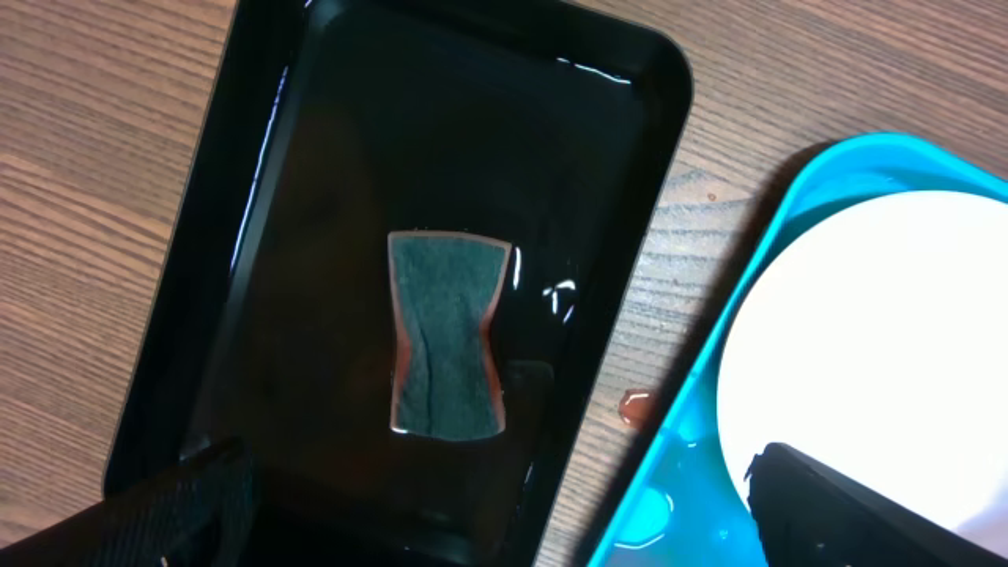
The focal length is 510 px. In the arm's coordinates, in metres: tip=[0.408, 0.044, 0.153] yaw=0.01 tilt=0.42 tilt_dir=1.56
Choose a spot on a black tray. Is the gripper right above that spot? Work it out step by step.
Black tray: pixel (474, 117)
Where the gripper would land: (501, 341)
Offset right in the image ≈ -0.014 m
Offset up in the image ≈ 0.108 m
Image right, in the arm's axes = (cos(yaw), sin(yaw)) = (cos(0.01), sin(0.01)) = (1.000, 0.010)
Image up, in the arm's axes = (-sin(yaw), cos(yaw)) = (-0.010, 1.000)
Move = offset right × image right + offset up × image up = -0.014 × (1.000, 0.010) + 0.108 × (-0.010, 1.000) = (-0.015, 0.108) m
New position = tip + move = (0.408, 0.044) + (-0.015, 0.108) = (0.393, 0.152) m
Distance to move = √((-0.015)² + 0.108²) = 0.109 m
Lined up (within 0.02 m)? 0.109 ≥ 0.02, so no
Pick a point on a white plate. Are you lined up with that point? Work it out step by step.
White plate: pixel (862, 378)
Where the gripper would land: (501, 341)
Offset right in the image ≈ 0.178 m
Offset up in the image ≈ -0.016 m
Image right, in the arm's axes = (cos(yaw), sin(yaw)) = (cos(0.01), sin(0.01)) = (1.000, 0.010)
Image up, in the arm's axes = (-sin(yaw), cos(yaw)) = (-0.010, 1.000)
Move = offset right × image right + offset up × image up = 0.178 × (1.000, 0.010) + (-0.016) × (-0.010, 1.000) = (0.178, -0.014) m
New position = tip + move = (0.408, 0.044) + (0.178, -0.014) = (0.586, 0.030) m
Distance to move = √(0.178² + (-0.014)²) = 0.179 m
Lined up (within 0.02 m)? 0.179 ≥ 0.02, so no
